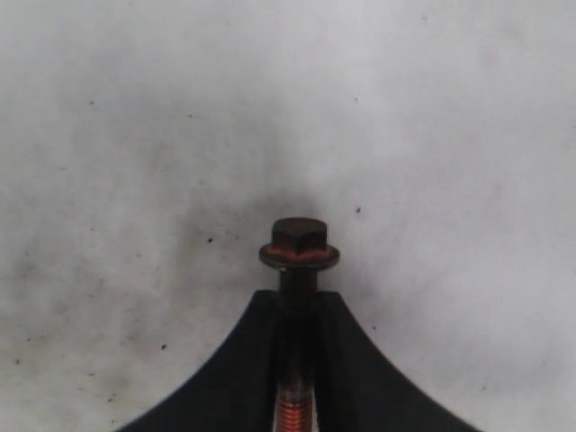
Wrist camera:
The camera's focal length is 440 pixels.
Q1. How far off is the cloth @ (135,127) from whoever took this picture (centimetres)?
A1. about 13.0 centimetres

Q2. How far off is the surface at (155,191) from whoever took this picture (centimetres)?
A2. about 13.0 centimetres

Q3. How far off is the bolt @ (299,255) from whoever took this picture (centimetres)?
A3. about 10.1 centimetres

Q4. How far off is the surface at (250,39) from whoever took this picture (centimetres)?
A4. about 12.7 centimetres

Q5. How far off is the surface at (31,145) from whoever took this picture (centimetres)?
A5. about 13.2 centimetres

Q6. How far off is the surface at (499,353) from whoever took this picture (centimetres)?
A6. about 12.6 centimetres

